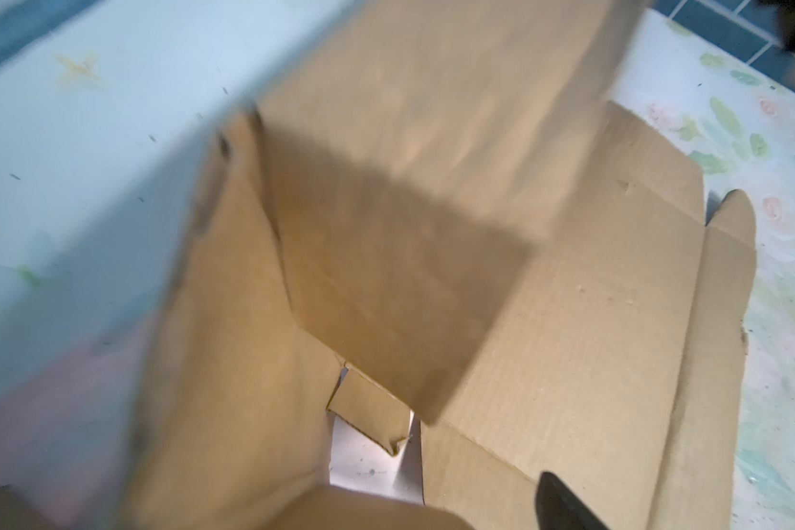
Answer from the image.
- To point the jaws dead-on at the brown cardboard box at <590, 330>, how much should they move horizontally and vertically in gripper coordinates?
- 0.138 metres to the right, 0.038 metres down
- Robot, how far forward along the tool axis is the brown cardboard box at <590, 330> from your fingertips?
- Approximately 0.143 metres
